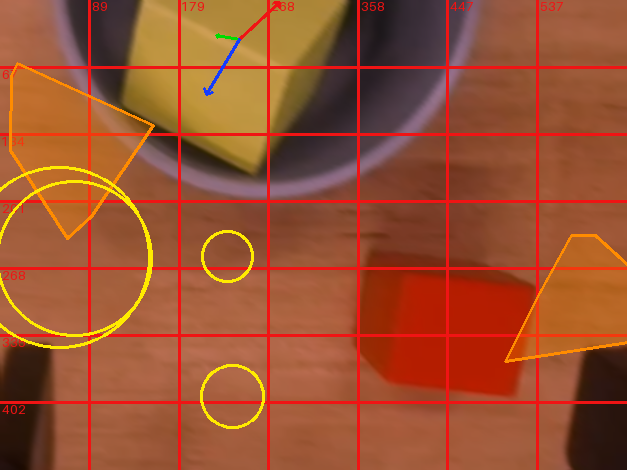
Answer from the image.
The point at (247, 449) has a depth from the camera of 270mm.
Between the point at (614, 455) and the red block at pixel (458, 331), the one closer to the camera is the point at (614, 455).
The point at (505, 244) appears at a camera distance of 276mm.
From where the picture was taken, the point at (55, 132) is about 248mm away.
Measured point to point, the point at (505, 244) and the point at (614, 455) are 122mm apart.
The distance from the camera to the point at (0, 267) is 250mm.
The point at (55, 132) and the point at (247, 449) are 102mm apart.
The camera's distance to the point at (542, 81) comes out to 271mm.
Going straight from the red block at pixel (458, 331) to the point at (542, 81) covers 74mm.
